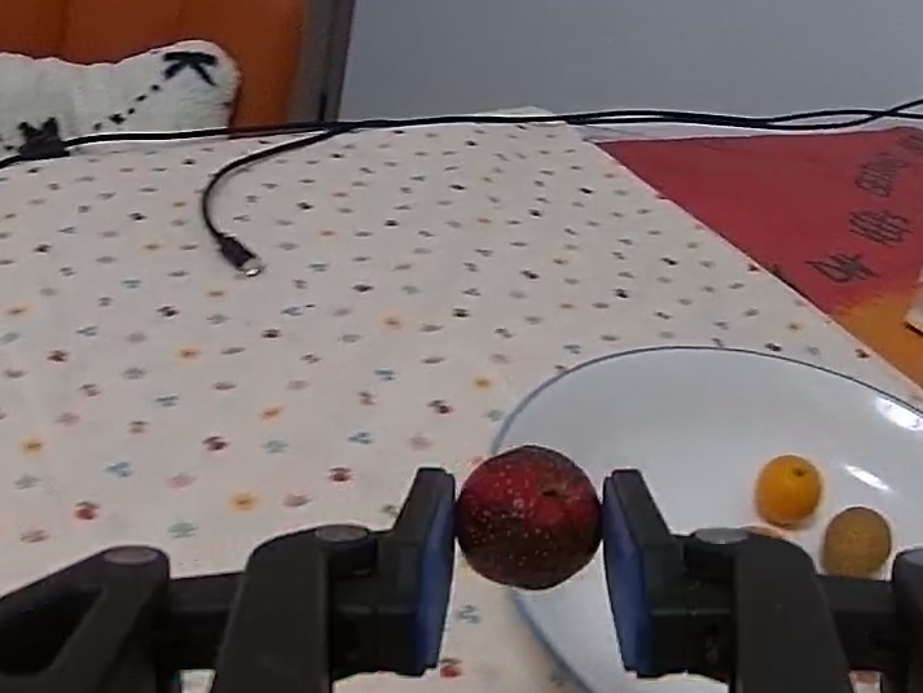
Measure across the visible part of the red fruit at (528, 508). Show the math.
Actual size ≈ 2.3 cm
Endpoints: (528, 446), (528, 590)
Size in pixels = 590 - 446 = 144 px
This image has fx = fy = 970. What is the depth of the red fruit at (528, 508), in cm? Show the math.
Depth = focal length · actual size / size in pixels = 970 · 2.3 / 144 = 15.5 cm
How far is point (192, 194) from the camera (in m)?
0.473
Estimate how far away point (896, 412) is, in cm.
35.6
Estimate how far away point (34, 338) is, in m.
0.341
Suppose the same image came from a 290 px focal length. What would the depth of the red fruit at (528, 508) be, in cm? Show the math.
Depth = focal length · actual size / size in pixels = 290 · 2.3 / 144 = 4.6 cm
